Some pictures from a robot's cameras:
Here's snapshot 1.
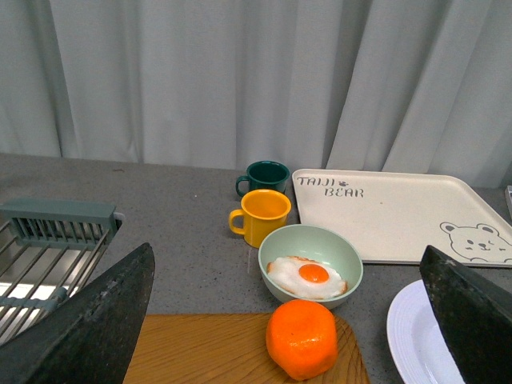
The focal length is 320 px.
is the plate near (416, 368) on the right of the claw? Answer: yes
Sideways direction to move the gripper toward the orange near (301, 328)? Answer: right
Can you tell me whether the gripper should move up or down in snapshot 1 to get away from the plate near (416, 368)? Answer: up
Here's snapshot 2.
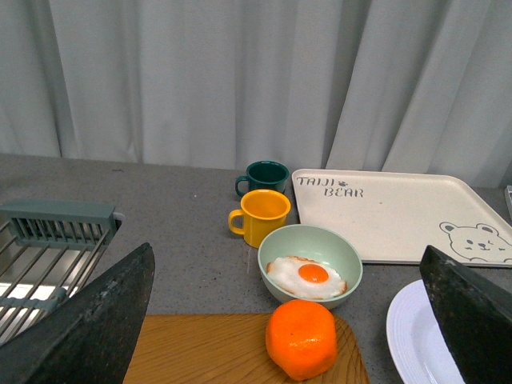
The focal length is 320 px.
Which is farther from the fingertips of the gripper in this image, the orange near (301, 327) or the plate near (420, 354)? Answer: the plate
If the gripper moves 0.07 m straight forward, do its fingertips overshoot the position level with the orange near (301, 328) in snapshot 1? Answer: no
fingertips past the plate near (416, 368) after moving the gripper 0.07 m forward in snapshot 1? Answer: no
